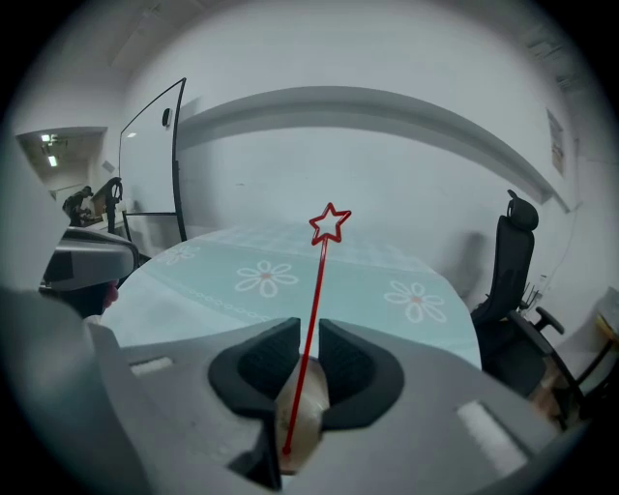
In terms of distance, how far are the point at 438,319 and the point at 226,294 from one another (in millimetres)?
473

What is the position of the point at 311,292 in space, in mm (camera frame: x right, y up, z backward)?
(2, -106, -321)

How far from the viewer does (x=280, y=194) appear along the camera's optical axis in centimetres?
89.9

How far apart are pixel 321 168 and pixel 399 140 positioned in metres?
0.50

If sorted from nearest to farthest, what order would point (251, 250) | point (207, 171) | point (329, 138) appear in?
point (251, 250) < point (329, 138) < point (207, 171)

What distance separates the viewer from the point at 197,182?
3.169ft

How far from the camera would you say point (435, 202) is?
2.416 feet

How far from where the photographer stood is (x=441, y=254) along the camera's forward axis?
834 millimetres

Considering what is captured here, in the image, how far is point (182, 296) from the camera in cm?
26.2

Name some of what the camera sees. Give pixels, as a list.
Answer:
- pale cup [300, 422]
- red star stick [311, 319]
- black-framed board [156, 154]

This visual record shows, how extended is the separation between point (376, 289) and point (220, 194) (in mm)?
1170

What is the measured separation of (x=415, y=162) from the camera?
27.12 inches

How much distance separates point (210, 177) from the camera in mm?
935

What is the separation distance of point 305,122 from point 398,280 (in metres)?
0.95

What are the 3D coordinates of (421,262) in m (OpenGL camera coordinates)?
(0.429, -0.065, -0.488)

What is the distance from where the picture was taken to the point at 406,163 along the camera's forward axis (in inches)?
27.65

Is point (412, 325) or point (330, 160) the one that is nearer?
point (412, 325)

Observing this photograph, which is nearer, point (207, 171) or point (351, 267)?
point (351, 267)
